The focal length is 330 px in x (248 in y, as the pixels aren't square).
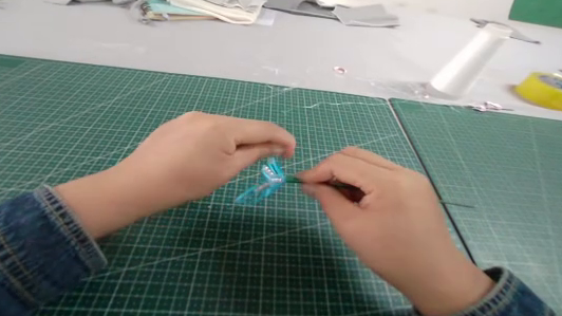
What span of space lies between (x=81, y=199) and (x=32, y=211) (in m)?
0.023

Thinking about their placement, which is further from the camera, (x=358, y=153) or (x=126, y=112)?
(x=126, y=112)

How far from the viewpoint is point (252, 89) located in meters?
0.487

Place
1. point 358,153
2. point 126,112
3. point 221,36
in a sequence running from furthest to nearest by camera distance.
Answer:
point 221,36
point 126,112
point 358,153

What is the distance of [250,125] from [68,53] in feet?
1.456

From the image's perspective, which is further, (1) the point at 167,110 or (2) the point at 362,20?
(2) the point at 362,20

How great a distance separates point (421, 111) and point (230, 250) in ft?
1.314

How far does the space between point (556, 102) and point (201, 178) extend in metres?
0.738

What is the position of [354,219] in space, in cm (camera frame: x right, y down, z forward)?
(4.8, 5.0, 23.5)

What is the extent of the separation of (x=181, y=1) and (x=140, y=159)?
2.146ft

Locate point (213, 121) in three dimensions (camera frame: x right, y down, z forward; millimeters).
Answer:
(-49, -36, 237)

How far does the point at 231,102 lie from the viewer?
0.457 meters

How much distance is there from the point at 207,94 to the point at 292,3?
0.615m

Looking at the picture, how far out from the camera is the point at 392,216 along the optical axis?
0.734 feet

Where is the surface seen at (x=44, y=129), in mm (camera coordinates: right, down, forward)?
(-263, -42, 369)

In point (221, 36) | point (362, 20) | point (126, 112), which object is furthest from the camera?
point (362, 20)

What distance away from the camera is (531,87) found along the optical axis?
0.637 m

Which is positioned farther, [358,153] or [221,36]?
[221,36]

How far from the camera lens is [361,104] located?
0.508 meters

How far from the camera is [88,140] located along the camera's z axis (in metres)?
0.368

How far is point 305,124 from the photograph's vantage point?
1.468 feet

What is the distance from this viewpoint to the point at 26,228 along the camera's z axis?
0.646ft

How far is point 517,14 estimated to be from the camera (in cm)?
323.0
